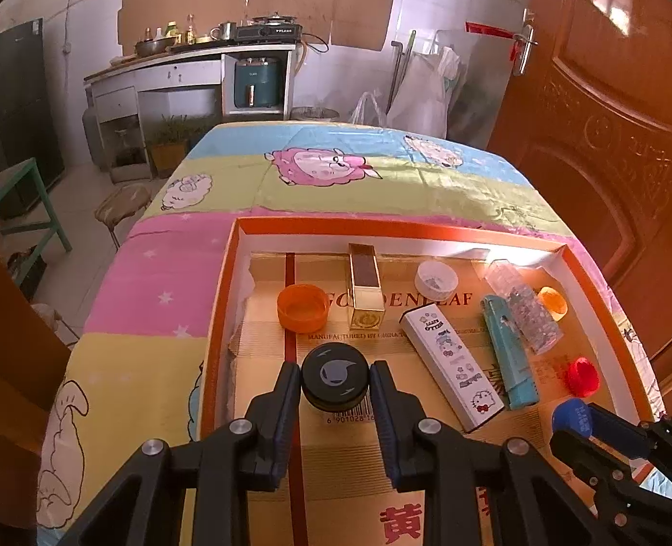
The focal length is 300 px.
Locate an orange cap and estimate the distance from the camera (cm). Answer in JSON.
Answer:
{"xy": [303, 308], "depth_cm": 16.9}

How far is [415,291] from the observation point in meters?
0.20

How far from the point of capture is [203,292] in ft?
0.60

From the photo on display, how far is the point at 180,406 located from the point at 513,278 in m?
0.24

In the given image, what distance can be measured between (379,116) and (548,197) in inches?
29.17

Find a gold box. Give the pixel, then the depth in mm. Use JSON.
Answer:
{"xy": [365, 288], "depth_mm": 173}

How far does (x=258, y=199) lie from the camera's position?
265 mm

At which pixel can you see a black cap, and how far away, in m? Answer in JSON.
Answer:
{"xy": [334, 379], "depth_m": 0.115}

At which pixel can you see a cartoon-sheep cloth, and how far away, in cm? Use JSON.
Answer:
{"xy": [339, 168], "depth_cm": 32.6}

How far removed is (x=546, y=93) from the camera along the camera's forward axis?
553 mm

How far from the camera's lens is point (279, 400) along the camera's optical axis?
8.9 centimetres

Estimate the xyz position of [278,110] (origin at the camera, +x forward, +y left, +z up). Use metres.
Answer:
(1.371, 0.301, 0.857)

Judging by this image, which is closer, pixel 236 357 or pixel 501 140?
pixel 236 357

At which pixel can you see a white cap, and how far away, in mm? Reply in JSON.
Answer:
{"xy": [436, 279], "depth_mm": 197}

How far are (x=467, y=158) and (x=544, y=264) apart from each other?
262 millimetres

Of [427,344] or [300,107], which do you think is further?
[300,107]

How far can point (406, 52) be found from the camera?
1.45 metres

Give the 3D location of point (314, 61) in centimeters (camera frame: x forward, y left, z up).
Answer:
(147.1, 13.1, 129.3)

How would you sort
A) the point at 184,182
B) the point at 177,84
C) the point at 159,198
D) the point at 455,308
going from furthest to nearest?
the point at 177,84, the point at 184,182, the point at 159,198, the point at 455,308

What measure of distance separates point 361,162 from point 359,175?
3.9 centimetres

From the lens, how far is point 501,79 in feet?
3.24

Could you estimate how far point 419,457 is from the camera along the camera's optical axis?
0.219 ft
